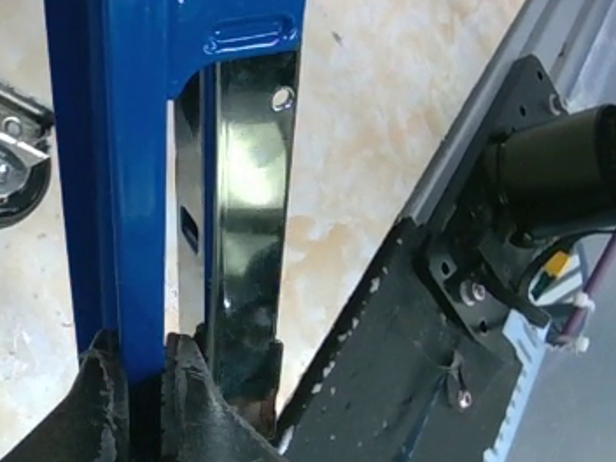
which of the point at (188,366) and the point at (142,133) does the camera see from farther away
Answer: the point at (188,366)
Which is closer to the camera if you compare the point at (513,9) and the point at (203,279)?
Answer: the point at (203,279)
Please report the distance between the lens and the point at (543,70). In millimeters, please.
Answer: 520 millimeters
what is distance of the point at (119,363) to the camera
In millimeters, please.
Answer: 113 millimeters
I want to know how far the point at (245,431) is from the camera. In millimeters, please.
Answer: 95 millimeters
